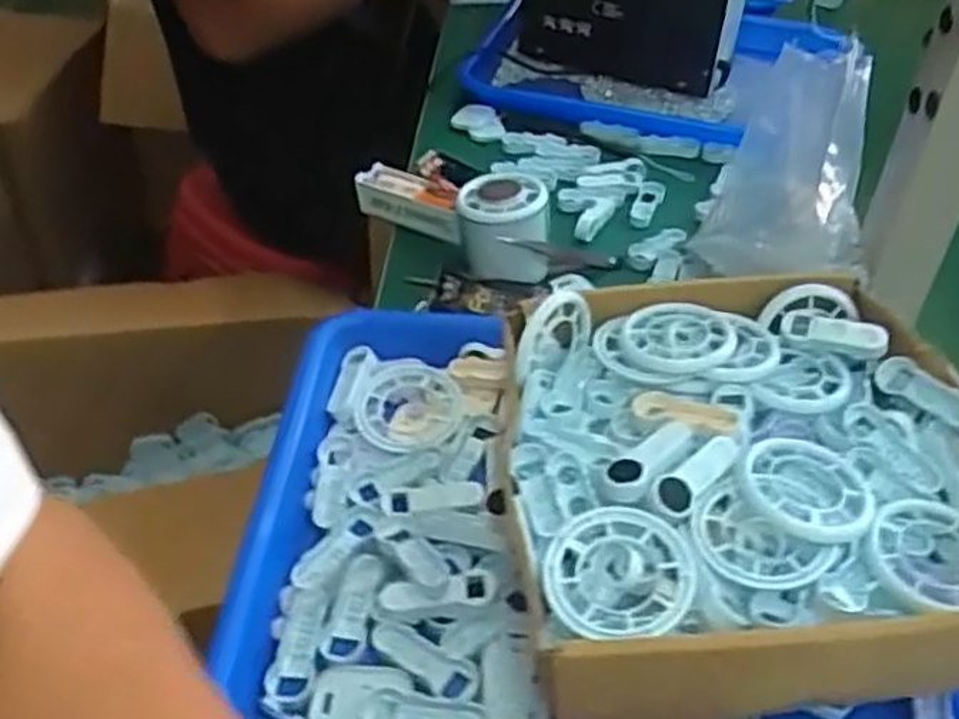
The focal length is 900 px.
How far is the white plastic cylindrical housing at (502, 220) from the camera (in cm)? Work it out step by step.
Opposite edges: (502, 173), (502, 281)
True size ≈ 6.9 cm
Size in pixels = 281 - 173 = 108 px
Depth = focal length · true size / size in pixels = 900 · 6.9 / 108 = 57.5 cm
